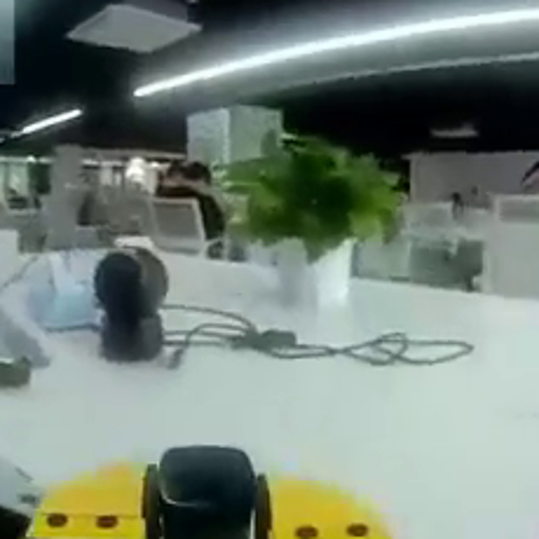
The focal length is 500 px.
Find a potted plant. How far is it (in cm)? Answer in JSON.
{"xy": [315, 195], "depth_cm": 84.2}
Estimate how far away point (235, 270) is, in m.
1.325
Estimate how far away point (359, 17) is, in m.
3.604
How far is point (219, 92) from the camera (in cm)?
476.1
